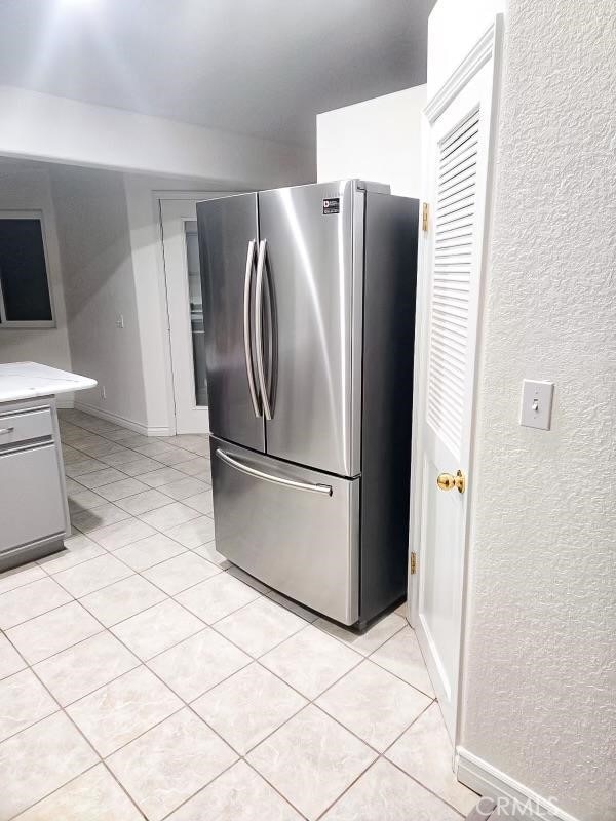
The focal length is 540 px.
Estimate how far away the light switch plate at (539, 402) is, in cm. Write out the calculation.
Edges: (538, 380), (533, 428)
Real size ~ 11.3 cm
Size in the image = sqrt((538 - 533)**2 + (428 - 380)**2) = 48 px
Depth = focal length * real size / size in the image = 540 * 11.3 / 48 = 127.1 cm
